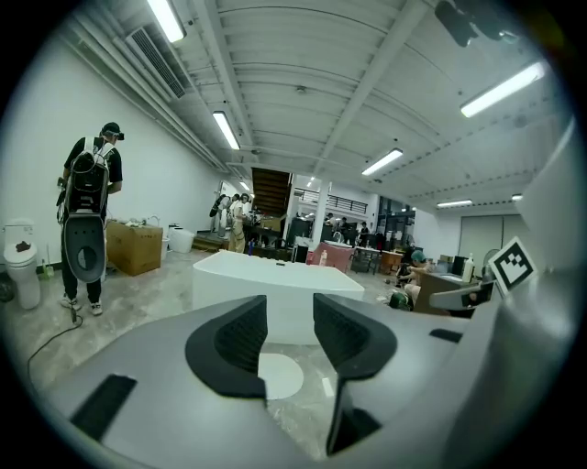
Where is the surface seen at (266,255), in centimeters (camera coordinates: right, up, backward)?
(-65.9, -62.2, -347.0)

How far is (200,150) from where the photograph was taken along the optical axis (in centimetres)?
276.4

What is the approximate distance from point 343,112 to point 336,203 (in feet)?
12.621

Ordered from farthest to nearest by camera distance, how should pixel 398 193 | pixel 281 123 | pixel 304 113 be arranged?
pixel 398 193 → pixel 281 123 → pixel 304 113

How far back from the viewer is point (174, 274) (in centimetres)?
164.5

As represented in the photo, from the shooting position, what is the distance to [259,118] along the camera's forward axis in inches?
82.40

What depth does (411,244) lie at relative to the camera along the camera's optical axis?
4739mm

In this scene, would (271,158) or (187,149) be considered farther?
(271,158)

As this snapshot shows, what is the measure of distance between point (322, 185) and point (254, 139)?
224.5 cm

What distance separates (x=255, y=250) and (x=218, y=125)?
2994 mm

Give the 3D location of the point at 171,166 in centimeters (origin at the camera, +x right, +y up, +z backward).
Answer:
(-260.5, 139.4, -224.8)

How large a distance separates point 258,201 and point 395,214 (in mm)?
5811

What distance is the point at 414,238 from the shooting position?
4695mm

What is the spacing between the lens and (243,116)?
73.73 inches

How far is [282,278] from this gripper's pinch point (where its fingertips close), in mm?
1024

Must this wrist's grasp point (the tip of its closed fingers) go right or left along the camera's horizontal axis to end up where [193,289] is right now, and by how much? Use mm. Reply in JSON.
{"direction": "left", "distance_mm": 768}

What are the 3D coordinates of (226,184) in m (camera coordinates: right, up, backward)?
(-2.571, 1.806, -4.945)

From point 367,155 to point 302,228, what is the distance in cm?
256.1

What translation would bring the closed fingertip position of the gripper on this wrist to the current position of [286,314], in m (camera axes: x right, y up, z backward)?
(-0.051, -0.591, -0.855)

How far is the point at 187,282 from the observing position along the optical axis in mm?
1557

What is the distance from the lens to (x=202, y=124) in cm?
217.9

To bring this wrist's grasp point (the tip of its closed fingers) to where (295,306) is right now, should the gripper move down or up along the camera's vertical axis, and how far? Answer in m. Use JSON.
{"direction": "down", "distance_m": 0.520}

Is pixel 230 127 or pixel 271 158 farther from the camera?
pixel 271 158

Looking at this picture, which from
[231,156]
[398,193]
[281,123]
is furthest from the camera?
[398,193]

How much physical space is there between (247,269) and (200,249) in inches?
118.05

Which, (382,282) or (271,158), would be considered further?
(271,158)

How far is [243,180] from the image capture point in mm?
5093
